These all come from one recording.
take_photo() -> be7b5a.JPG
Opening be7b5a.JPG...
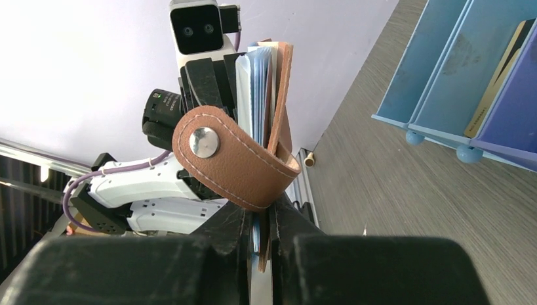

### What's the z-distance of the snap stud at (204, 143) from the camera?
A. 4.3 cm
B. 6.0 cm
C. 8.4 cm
C. 8.4 cm

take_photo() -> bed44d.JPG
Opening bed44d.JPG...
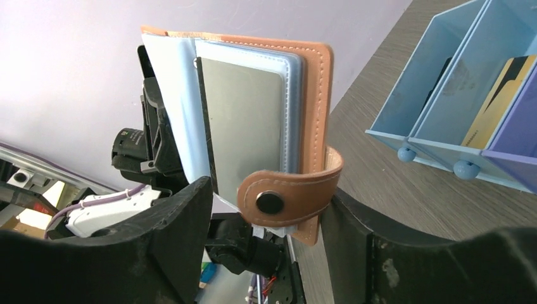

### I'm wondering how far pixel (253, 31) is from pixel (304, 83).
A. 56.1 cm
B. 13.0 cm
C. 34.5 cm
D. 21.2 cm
A. 56.1 cm

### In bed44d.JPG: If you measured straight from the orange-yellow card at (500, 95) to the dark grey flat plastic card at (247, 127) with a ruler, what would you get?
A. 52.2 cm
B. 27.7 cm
B. 27.7 cm

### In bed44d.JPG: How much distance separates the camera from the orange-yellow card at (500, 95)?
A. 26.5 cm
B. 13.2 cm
A. 26.5 cm

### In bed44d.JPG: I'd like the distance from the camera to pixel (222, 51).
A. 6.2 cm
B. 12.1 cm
B. 12.1 cm

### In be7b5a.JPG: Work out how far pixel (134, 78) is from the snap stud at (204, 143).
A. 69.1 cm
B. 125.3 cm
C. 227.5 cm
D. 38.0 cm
A. 69.1 cm

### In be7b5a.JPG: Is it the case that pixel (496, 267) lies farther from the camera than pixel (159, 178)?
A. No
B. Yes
A. No

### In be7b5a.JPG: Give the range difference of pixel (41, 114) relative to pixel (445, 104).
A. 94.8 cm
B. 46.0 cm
B. 46.0 cm

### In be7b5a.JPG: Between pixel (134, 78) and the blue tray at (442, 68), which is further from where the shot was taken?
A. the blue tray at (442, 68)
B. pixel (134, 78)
B. pixel (134, 78)

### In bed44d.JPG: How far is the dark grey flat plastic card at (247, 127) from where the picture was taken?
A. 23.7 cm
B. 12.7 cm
B. 12.7 cm

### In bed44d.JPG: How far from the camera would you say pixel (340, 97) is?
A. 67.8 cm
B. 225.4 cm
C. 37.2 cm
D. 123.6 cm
A. 67.8 cm

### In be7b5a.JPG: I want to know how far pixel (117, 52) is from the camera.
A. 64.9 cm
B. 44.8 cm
A. 64.9 cm

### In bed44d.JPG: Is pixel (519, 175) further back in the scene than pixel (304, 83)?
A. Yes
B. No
A. Yes

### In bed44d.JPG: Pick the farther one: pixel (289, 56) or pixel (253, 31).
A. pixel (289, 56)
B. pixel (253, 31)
B. pixel (253, 31)

